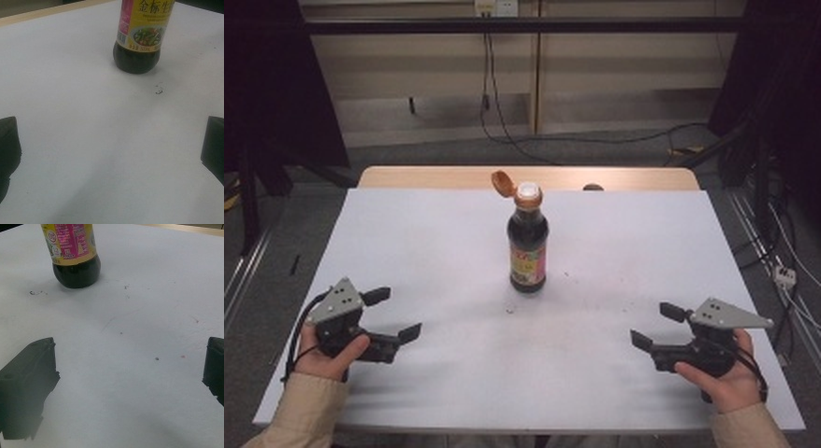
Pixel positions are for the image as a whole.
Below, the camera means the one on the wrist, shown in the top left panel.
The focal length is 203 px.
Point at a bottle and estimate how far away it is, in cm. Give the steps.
Location: (139, 42)
Edge pixels: (118, 30), (161, 38)
Size in the image = sqrt((161 - 118)**2 + (38 - 30)**2) = 44 px
Real size ~ 5.4 cm
Distance from the camera = focal length * real size / size in the image = 203 * 5.4 / 44 = 24.9 cm
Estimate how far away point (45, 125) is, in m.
0.203
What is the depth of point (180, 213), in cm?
14.8
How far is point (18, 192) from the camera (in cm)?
15.2
